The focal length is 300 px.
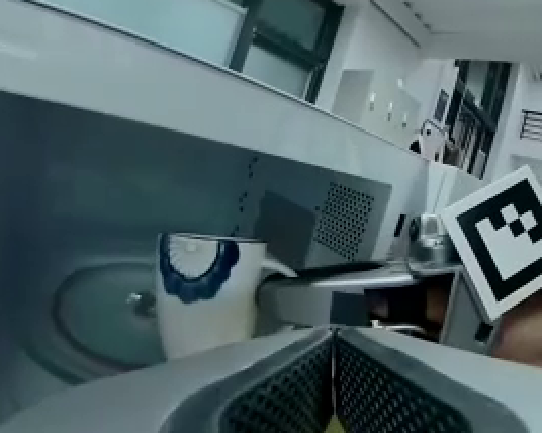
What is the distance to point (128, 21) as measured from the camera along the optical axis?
1995 mm

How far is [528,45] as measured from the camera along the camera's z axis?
7.102 feet

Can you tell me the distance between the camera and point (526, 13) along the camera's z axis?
1.878 metres

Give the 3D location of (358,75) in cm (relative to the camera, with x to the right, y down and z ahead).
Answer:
(77.5, -128.4, 251.8)

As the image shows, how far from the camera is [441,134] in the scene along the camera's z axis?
11.720 feet

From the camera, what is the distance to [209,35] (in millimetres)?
2353

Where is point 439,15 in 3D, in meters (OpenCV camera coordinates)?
(1.818, -2.250, 2.625)

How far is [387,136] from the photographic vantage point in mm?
2763

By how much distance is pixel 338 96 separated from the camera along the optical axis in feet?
8.858

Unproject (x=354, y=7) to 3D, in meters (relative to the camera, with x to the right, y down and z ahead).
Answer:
(0.794, -2.147, 2.616)

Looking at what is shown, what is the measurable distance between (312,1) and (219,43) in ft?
3.850

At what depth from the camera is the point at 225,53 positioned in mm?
2488

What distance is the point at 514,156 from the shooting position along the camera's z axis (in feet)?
11.966
